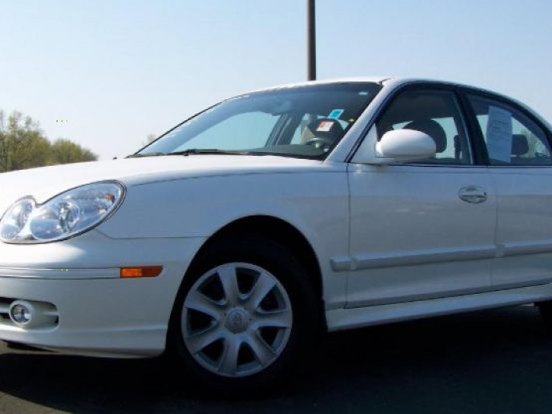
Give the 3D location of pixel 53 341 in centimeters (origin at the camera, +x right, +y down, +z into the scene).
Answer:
(-89, 54, 315)

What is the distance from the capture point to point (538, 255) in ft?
16.5

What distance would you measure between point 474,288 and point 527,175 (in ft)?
3.02

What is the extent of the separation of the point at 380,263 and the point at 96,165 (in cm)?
151

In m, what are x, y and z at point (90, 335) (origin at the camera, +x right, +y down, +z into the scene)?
(-0.74, 0.51, 3.17)

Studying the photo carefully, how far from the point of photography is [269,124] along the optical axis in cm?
464

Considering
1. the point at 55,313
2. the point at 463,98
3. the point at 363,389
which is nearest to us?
the point at 55,313

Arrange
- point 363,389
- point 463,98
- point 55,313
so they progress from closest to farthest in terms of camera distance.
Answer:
1. point 55,313
2. point 363,389
3. point 463,98

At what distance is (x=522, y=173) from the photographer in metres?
5.04

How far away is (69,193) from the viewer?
10.8ft

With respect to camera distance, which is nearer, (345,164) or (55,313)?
(55,313)

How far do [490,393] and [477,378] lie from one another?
30 centimetres

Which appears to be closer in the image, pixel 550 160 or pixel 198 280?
pixel 198 280

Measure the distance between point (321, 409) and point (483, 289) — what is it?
1628mm

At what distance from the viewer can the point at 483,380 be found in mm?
4125

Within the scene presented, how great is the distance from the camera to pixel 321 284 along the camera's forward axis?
3843mm

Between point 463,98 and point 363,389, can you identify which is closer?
point 363,389

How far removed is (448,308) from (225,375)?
153 cm

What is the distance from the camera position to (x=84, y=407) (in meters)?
3.34

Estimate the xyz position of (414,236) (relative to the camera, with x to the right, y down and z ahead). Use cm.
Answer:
(73, 16, 423)

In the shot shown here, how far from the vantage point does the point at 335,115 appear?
14.4 feet

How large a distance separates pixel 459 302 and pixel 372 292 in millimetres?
715

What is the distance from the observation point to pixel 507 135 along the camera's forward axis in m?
5.21
